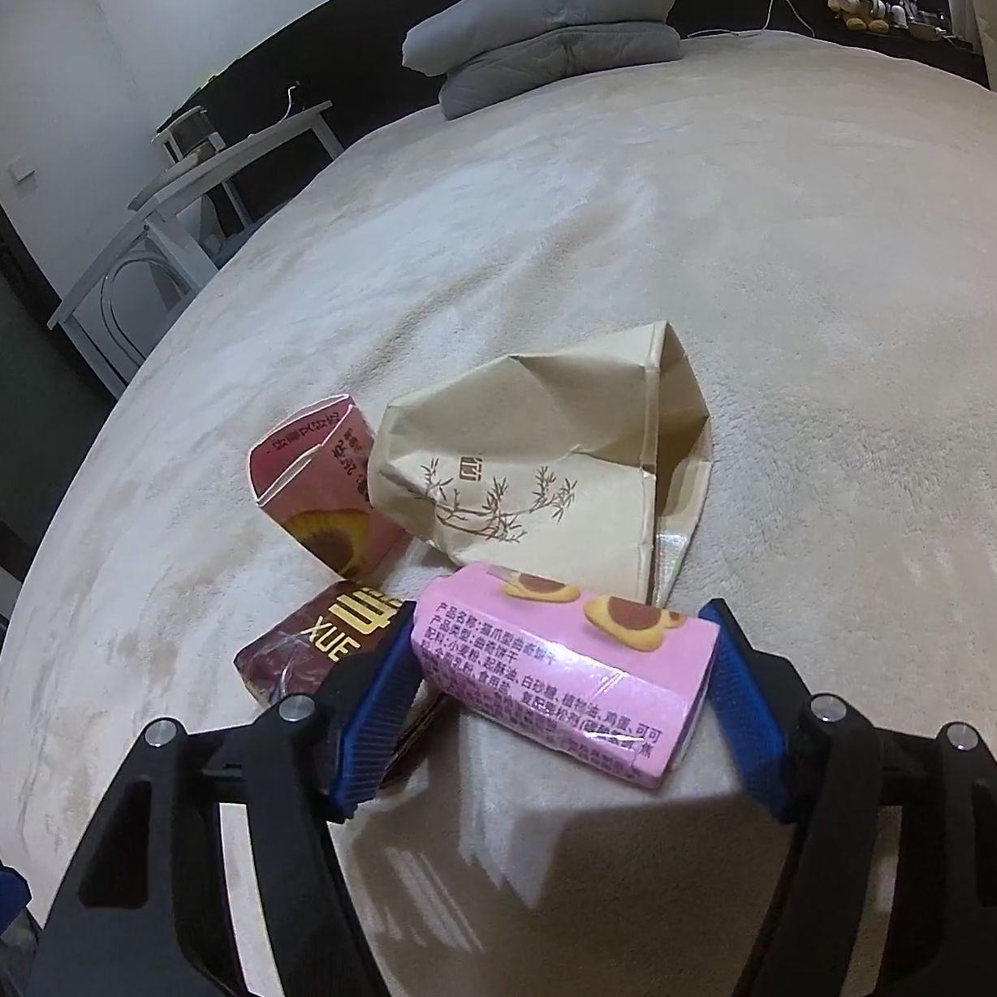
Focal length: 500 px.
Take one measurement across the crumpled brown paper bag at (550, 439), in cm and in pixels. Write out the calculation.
Actual span ≈ 9.4 cm
Endpoints: (389, 406), (708, 473)
Span in pixels = √((708 - 389)² + (473 - 406)²) = 326 px
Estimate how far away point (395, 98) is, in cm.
122.2
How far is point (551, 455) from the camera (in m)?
0.132
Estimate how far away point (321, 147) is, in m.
1.287
